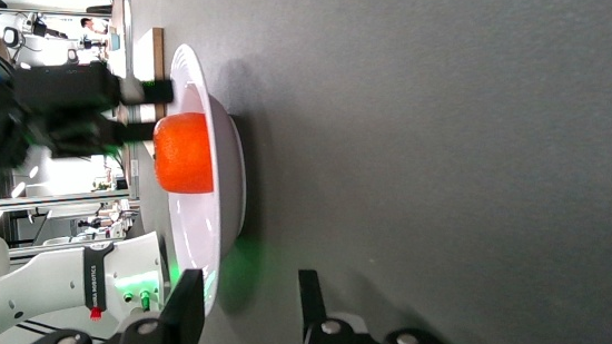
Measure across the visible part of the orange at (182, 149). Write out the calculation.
Real size ~ 6.0 cm
Endpoints: (179, 114), (186, 192)
Apparent size = sqrt((186 - 179)**2 + (192 - 114)**2) = 78 px
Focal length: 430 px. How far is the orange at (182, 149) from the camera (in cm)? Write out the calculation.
Depth = focal length * real size / apparent size = 430 * 6.0 / 78 = 33.1 cm
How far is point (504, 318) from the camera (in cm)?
11.1
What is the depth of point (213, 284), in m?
0.28
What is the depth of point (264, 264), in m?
0.28
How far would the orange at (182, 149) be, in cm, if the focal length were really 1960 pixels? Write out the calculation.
Depth = focal length * real size / apparent size = 1960 * 6.0 / 78 = 150.8 cm
